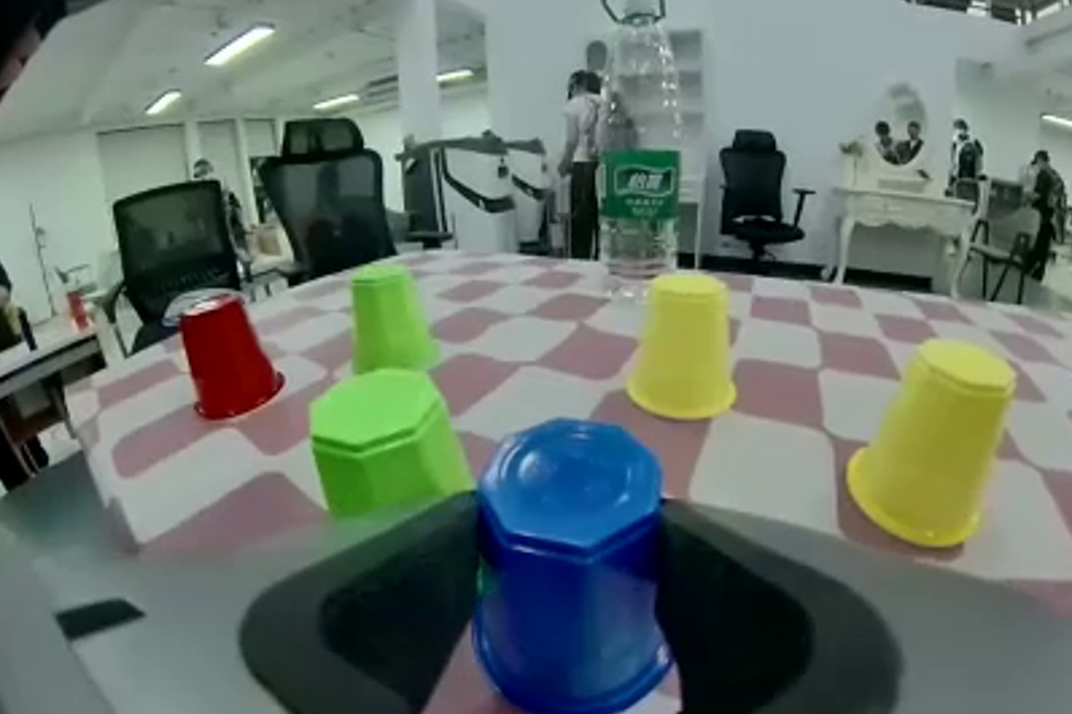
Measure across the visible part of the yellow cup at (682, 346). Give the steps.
True span ≈ 5.3 cm
Endpoints: (642, 346), (728, 346)
Apparent span = 728 - 642 = 86 px
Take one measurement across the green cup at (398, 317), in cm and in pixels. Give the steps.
True span ≈ 5.1 cm
Endpoints: (355, 319), (422, 317)
Apparent span = √((422 - 355)² + (319 - 317)²) = 67 px
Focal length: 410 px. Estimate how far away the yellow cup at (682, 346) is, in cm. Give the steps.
Distance = focal length · true span / apparent span = 410 · 5.3 / 86 = 25.3 cm
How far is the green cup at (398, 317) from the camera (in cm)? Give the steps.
Distance = focal length · true span / apparent span = 410 · 5.1 / 67 = 31.2 cm
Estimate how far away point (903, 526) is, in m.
0.140
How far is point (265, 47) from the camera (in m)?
3.474
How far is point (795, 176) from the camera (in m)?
2.828
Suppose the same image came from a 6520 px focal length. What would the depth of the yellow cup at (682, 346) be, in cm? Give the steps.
Distance = focal length · true span / apparent span = 6520 · 5.3 / 86 = 401.8 cm
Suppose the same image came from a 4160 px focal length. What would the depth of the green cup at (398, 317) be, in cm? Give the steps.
Distance = focal length · true span / apparent span = 4160 · 5.1 / 67 = 316.7 cm
